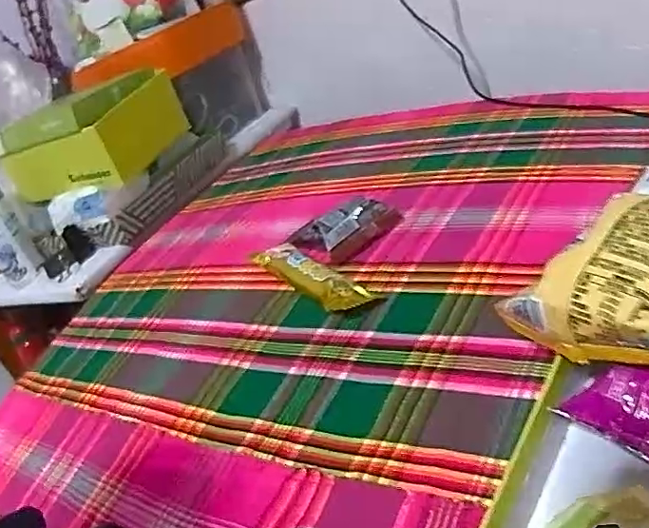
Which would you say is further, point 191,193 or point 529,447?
point 191,193

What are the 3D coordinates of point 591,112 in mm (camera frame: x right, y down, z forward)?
(245, -155, 509)

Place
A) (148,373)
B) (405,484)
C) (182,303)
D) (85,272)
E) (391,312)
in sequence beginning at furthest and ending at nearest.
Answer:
(85,272)
(182,303)
(148,373)
(391,312)
(405,484)

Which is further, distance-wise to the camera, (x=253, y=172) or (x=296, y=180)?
(x=253, y=172)

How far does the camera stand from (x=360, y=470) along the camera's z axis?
25.6 centimetres

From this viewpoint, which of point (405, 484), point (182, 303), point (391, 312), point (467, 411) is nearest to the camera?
point (405, 484)

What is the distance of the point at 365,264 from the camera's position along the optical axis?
1.335 ft

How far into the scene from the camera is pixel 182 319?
45.7 centimetres

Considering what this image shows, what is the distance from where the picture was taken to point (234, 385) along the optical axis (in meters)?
0.354

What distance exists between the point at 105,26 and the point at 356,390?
0.746 m

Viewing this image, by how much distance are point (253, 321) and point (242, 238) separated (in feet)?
0.472

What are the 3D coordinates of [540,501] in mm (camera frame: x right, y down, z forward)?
(79, 87, 192)

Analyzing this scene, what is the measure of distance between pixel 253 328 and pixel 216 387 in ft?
0.183

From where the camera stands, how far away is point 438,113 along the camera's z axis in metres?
0.639

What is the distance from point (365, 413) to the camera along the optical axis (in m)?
0.288

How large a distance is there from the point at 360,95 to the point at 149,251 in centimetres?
45.0

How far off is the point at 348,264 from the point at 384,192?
0.111 metres

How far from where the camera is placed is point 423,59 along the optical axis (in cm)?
81.8

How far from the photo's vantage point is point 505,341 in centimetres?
29.0

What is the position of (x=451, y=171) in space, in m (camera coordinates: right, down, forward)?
(0.106, -0.081, 0.493)

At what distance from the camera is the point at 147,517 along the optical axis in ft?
0.951

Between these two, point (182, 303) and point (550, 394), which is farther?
point (182, 303)

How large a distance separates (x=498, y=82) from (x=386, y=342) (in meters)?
0.577
